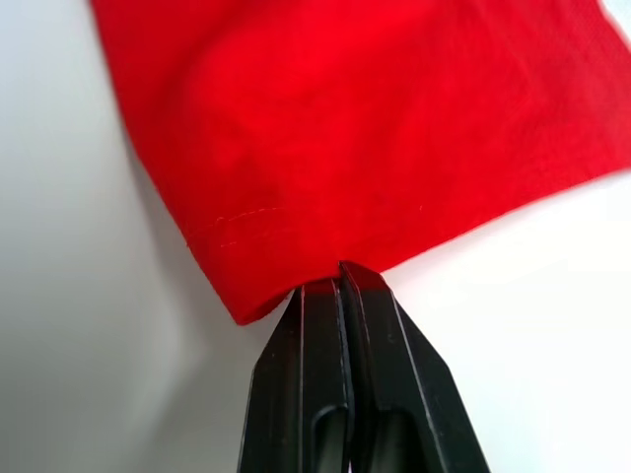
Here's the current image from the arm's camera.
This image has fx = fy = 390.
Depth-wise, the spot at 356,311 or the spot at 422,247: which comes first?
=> The spot at 356,311.
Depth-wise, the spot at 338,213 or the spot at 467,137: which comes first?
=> The spot at 338,213.
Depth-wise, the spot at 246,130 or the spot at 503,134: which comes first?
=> The spot at 246,130.
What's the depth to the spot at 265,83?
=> 115 millimeters.
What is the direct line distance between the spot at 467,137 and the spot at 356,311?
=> 88 millimeters.
